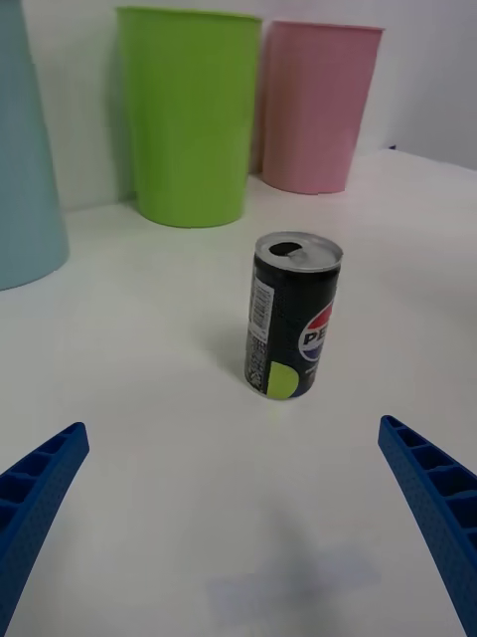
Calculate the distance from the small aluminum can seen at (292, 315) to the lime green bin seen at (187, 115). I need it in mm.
Roughly 304 mm.
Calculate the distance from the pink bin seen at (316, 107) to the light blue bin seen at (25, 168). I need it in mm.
Roughly 413 mm.
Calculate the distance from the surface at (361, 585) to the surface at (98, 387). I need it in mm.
Roughly 197 mm.
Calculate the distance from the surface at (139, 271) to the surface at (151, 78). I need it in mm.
Roughly 202 mm.
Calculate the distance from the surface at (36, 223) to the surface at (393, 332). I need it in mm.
Roughly 338 mm.
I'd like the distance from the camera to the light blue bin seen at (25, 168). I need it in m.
About 0.332 m.
